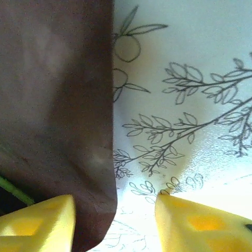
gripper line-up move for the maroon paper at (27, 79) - left: 2.9 cm and up: 5.7 cm
